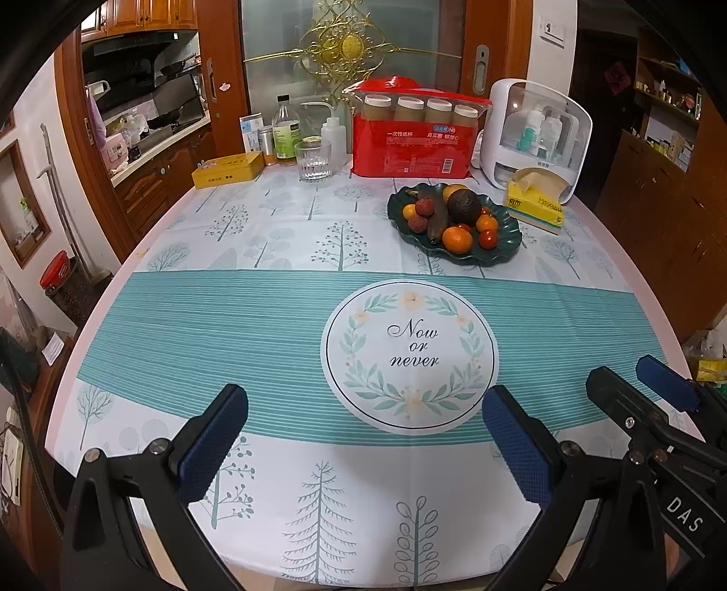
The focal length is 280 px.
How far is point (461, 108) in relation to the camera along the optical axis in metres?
0.473

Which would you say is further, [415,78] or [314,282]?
[415,78]

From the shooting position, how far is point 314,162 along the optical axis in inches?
22.10

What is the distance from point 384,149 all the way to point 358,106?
0.113m

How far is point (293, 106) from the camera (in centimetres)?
55.4

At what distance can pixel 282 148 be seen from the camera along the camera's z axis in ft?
2.031

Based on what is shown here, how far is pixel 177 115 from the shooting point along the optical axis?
4.347 ft

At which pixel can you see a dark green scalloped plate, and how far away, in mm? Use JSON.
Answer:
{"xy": [509, 247], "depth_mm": 400}

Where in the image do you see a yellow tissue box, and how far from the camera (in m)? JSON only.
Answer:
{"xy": [537, 199], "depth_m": 0.456}

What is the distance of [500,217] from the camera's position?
462mm

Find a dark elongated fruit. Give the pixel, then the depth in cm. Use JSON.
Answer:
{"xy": [435, 227], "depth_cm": 40.7}

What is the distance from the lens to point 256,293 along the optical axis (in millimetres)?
358

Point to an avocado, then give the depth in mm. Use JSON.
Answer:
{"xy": [463, 205], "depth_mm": 419}

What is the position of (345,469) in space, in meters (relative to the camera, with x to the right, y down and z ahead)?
(-0.015, 0.144, 0.221)

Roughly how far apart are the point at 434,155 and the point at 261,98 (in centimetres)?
52.1

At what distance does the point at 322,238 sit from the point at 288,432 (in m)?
0.301

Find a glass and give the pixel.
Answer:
[314,160]

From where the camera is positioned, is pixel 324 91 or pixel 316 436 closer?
pixel 316 436

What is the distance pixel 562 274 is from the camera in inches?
15.48

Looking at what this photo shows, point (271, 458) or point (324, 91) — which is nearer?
point (271, 458)

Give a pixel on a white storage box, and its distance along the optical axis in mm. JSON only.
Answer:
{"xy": [537, 132], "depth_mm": 502}

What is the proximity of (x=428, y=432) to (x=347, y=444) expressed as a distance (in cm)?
7.8

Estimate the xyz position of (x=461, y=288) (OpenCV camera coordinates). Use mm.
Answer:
(136, -27, 366)
